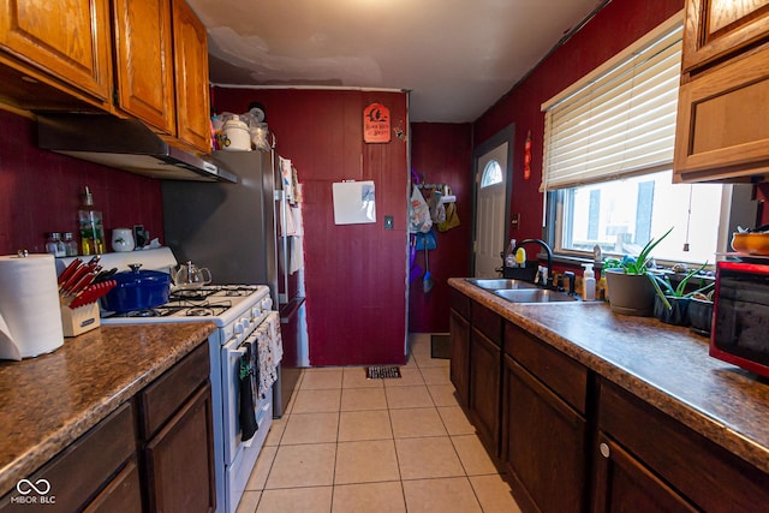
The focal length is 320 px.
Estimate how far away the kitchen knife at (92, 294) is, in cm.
108.7
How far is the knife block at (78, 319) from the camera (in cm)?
108.1
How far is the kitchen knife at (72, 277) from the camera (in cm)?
106.8
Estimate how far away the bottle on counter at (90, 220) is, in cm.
144.7
